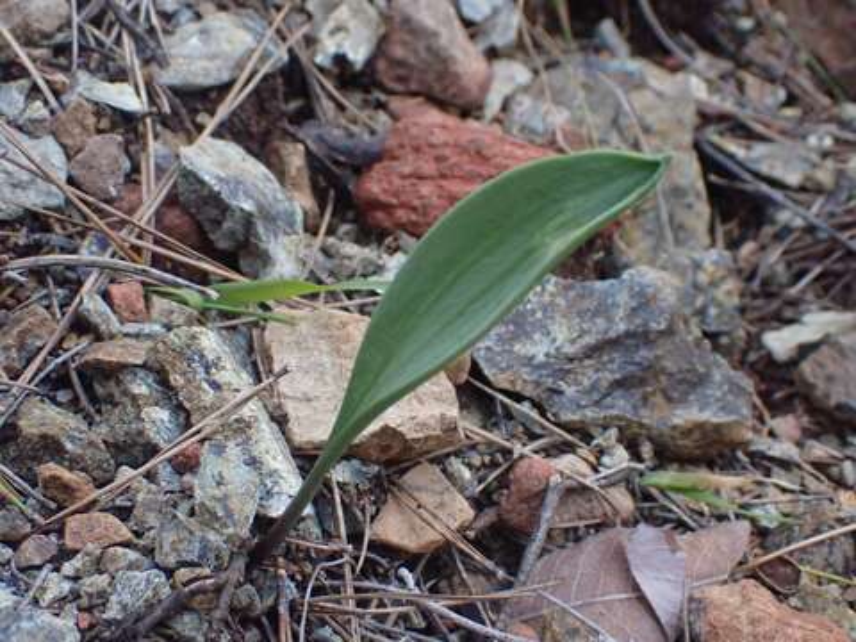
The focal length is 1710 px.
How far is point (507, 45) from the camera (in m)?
0.50
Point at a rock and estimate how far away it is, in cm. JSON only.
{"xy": [619, 364], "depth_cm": 40.5}
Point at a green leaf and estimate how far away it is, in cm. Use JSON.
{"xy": [473, 280], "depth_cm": 28.5}
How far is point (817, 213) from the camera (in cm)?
49.8
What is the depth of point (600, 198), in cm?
27.7
